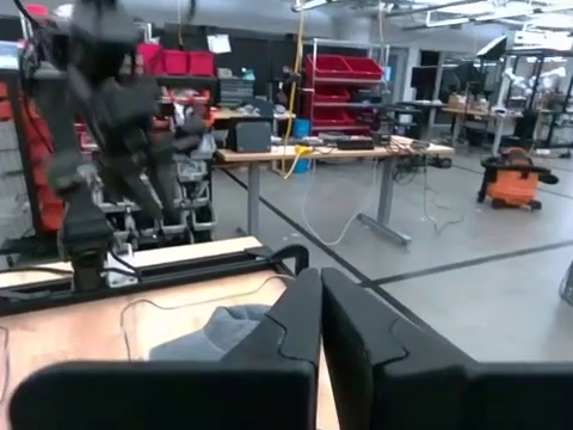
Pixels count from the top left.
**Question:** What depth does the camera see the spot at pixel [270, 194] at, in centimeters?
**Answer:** 414.6 centimeters

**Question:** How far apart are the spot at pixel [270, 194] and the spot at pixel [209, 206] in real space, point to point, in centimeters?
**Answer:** 172.2 centimeters

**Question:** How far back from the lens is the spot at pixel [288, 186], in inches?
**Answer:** 173.2 inches

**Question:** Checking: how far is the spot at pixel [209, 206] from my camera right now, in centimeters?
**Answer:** 246.2 centimeters

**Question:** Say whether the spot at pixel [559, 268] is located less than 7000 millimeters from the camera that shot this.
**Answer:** yes

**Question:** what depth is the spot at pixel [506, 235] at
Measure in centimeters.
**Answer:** 333.1 centimeters

